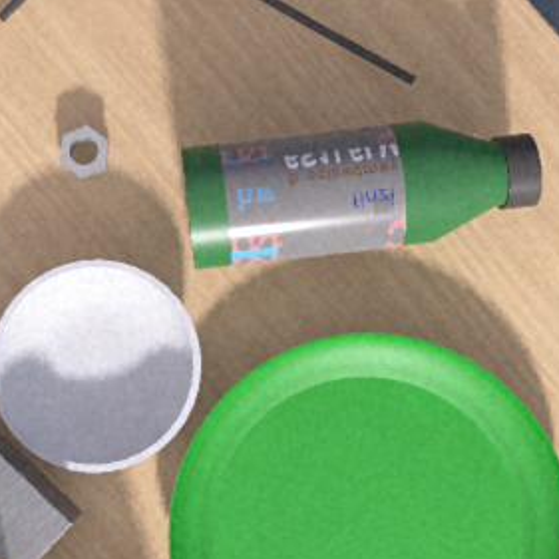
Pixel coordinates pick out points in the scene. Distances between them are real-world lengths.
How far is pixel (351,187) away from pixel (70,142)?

12.2 cm

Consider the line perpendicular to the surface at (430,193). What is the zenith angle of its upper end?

21 degrees

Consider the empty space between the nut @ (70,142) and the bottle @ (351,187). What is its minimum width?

3.2 cm

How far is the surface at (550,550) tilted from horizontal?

33 degrees

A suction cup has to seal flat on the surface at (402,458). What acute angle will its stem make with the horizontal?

90 degrees

